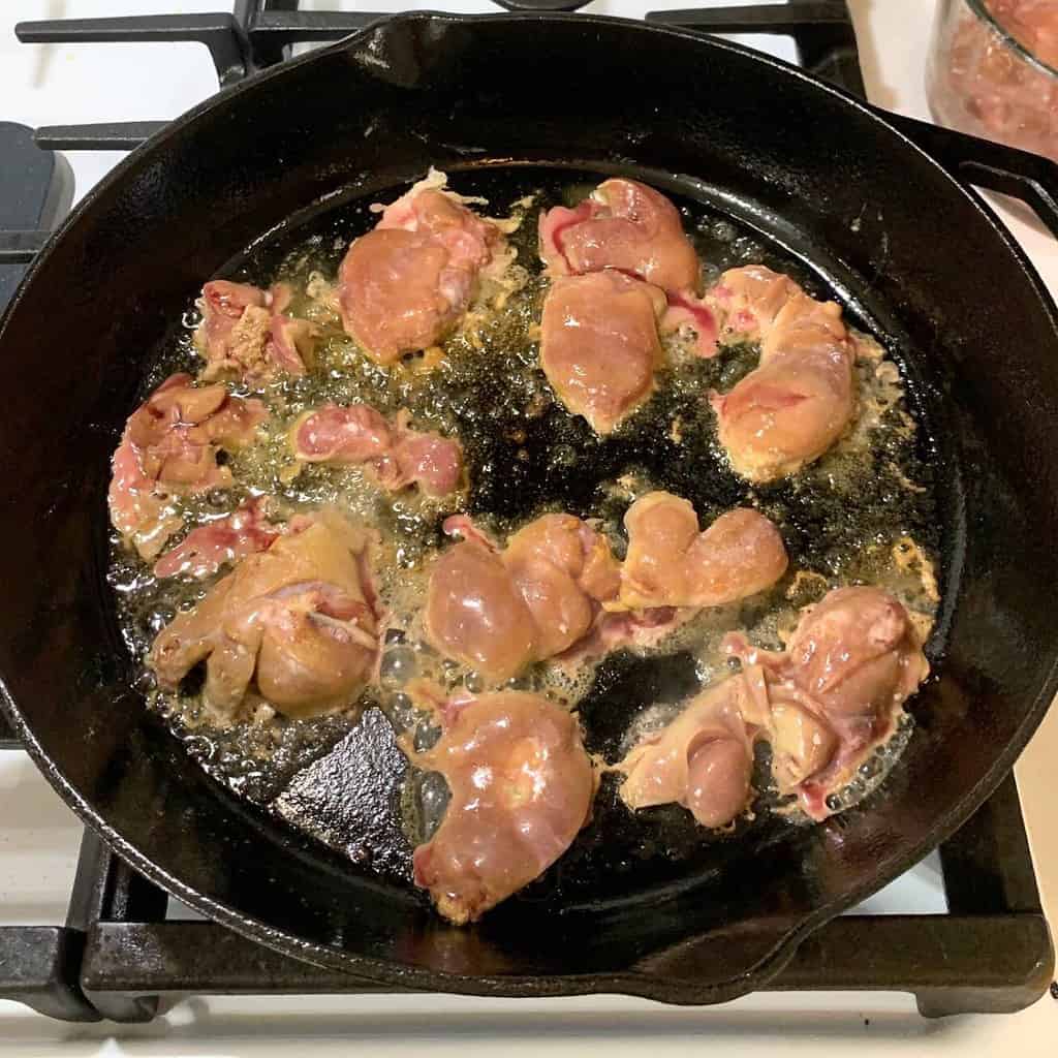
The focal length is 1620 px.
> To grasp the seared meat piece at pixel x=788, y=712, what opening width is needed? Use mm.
56 mm
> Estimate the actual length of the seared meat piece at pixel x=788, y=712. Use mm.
93 mm
